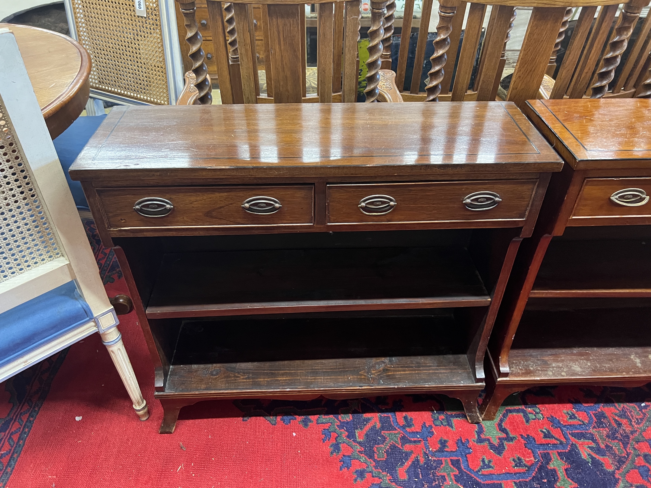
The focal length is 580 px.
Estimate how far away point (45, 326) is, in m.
1.097
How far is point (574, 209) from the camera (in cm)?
107.3
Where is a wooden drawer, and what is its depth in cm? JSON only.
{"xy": [206, 206], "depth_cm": 102.9}
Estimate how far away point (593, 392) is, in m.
1.472
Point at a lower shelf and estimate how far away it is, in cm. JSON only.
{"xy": [313, 280], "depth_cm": 127.5}
